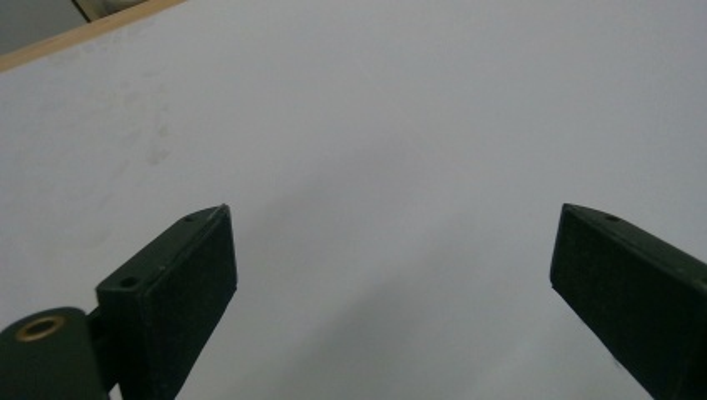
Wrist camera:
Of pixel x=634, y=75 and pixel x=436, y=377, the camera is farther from pixel x=634, y=75.
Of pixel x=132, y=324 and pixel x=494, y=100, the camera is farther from pixel x=494, y=100.
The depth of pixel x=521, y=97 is 20.7 cm.
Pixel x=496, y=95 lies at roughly 21.0 cm from the camera.
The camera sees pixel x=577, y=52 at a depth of 22.4 cm.
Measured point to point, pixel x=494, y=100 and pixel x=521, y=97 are 1.5 cm apart.
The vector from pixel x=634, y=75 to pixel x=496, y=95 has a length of 8.0 cm.
